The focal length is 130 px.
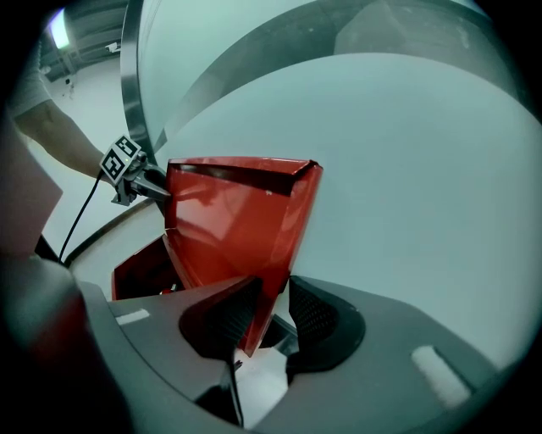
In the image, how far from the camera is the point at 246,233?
119 millimetres

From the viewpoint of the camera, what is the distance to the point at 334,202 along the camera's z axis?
0.091 metres

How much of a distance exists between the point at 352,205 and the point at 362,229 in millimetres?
20

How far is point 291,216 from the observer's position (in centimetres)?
8.2

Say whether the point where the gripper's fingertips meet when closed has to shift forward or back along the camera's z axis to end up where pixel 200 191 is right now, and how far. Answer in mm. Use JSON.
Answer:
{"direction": "forward", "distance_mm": 56}

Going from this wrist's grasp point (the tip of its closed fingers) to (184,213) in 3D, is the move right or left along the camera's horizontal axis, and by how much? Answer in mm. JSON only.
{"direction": "left", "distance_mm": 152}

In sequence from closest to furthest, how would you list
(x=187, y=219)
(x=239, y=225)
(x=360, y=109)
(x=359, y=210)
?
(x=360, y=109) < (x=359, y=210) < (x=239, y=225) < (x=187, y=219)

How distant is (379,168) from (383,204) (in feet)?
0.078

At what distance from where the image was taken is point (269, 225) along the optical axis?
0.107 meters

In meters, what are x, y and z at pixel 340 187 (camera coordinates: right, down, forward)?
(0.047, -0.019, 0.083)

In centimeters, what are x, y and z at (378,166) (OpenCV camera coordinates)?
(6.3, -2.9, 6.1)

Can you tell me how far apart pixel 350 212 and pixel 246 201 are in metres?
0.088

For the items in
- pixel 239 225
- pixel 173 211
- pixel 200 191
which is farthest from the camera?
pixel 173 211

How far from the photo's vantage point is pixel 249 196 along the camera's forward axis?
0.115m

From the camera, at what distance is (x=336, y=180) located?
8.2cm

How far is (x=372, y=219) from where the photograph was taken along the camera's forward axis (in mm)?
77

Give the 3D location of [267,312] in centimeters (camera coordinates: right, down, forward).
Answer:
(-0.5, 8.1, 9.2)

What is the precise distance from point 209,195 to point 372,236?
0.172m

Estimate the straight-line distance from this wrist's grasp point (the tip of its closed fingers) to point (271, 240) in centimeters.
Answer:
3.2

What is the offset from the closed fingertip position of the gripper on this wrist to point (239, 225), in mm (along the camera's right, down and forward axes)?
(-26, -43, 17)

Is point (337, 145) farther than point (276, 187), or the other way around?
point (276, 187)

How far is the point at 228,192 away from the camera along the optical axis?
129mm

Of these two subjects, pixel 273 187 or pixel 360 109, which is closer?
pixel 360 109

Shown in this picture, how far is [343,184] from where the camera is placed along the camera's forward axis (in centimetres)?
8.0

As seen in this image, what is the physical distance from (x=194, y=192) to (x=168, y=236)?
18.2 cm

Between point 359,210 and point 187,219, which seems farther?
point 187,219
